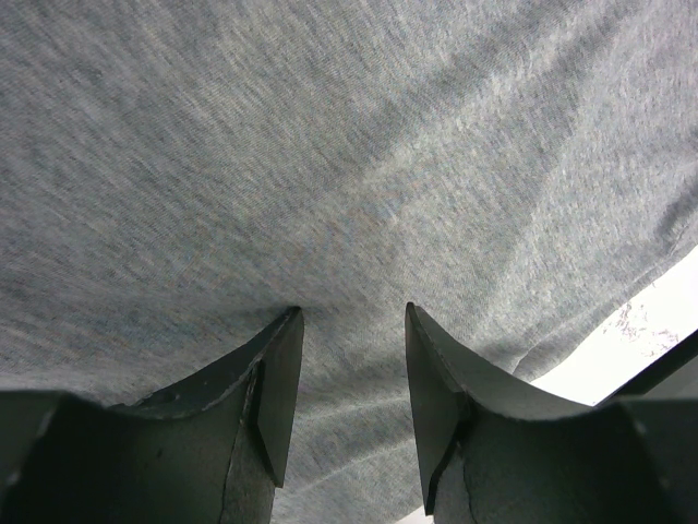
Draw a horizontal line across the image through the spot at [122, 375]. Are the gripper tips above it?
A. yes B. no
A. yes
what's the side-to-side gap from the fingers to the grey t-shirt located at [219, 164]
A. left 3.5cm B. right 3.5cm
A. left 3.5cm
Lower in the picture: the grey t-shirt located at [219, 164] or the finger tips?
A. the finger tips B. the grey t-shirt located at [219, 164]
A. the finger tips
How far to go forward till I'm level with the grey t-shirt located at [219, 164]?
1.4cm
